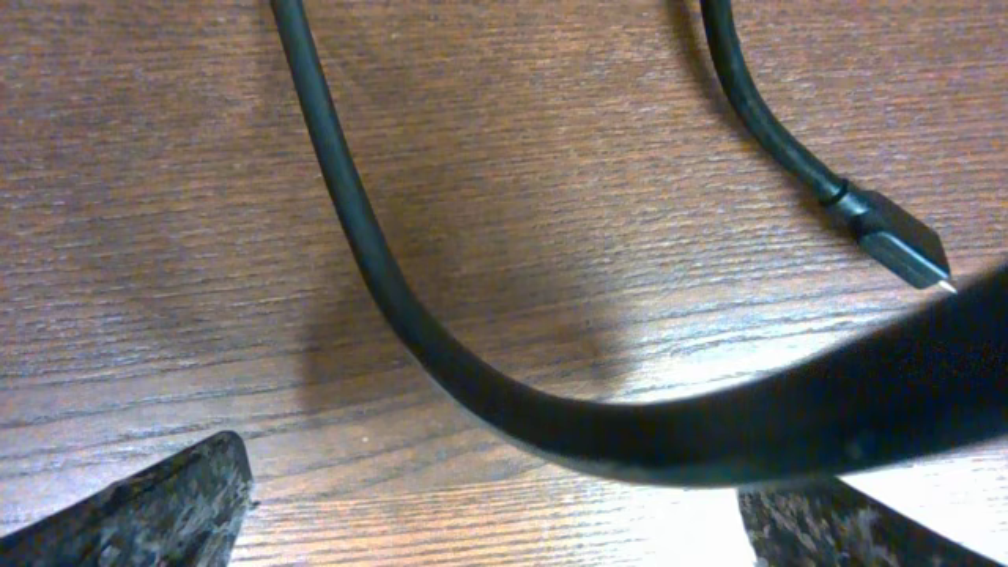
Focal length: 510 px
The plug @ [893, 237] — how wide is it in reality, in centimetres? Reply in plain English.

The physical width of the plug @ [893, 237] comes out to 1.3 cm.

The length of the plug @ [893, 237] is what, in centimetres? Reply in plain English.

The overall length of the plug @ [893, 237] works out to 3.1 cm.

